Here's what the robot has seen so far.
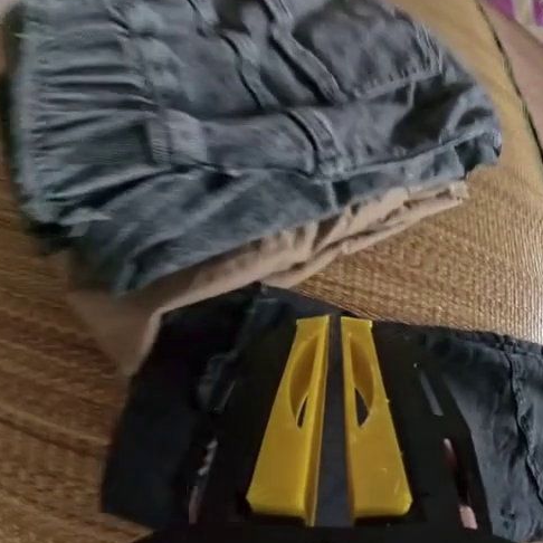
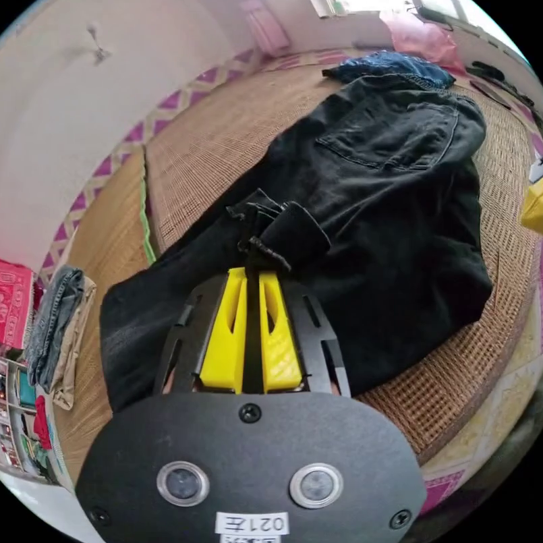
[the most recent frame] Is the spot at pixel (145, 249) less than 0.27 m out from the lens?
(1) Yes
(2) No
2
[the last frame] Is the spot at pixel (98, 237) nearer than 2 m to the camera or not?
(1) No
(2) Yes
2
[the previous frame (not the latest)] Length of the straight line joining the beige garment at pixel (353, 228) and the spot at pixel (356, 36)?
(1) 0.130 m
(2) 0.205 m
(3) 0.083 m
2
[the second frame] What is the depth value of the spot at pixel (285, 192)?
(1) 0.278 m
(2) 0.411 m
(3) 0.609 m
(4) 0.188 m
1
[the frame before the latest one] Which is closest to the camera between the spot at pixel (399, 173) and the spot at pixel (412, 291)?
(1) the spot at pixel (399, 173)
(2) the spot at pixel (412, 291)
1
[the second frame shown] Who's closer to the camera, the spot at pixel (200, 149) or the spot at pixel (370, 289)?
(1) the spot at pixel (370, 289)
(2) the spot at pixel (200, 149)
1
